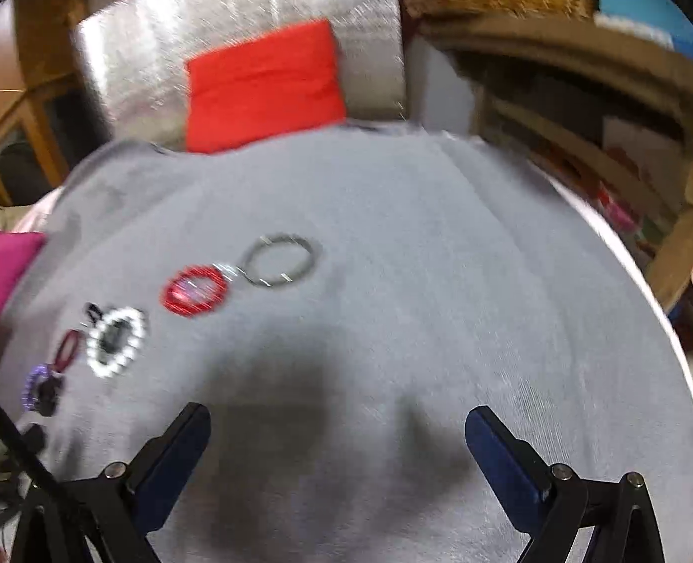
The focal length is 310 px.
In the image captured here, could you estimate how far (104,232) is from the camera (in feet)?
1.241

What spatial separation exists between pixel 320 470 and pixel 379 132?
534 millimetres

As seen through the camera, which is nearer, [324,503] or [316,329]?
[324,503]

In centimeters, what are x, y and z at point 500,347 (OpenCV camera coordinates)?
(10.1, 4.0, 18.0)

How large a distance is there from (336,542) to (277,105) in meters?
0.759

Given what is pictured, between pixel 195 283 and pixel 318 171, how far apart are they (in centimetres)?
22.6

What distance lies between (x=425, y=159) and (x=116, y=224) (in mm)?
477

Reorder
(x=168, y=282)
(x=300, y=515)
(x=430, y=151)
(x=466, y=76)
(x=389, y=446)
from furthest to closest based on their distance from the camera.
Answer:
(x=466, y=76) → (x=430, y=151) → (x=168, y=282) → (x=389, y=446) → (x=300, y=515)

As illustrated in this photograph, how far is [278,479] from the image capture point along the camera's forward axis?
0.132m

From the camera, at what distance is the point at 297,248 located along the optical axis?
0.267 metres

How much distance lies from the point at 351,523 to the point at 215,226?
12.02 inches

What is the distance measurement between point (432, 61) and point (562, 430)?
96.6 cm

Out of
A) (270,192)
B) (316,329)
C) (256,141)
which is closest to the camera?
(316,329)

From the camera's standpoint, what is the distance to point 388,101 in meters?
0.792

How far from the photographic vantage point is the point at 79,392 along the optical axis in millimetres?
174

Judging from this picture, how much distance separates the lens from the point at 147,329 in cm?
21.4

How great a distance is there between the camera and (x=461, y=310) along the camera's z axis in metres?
0.204

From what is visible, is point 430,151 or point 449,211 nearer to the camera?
point 449,211

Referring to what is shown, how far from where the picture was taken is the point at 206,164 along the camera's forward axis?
48.8 centimetres

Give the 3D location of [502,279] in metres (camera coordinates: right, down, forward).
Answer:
(0.124, -0.004, 0.223)

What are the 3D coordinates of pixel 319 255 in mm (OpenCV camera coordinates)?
(-22, -22, 257)

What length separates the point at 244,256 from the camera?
266 millimetres
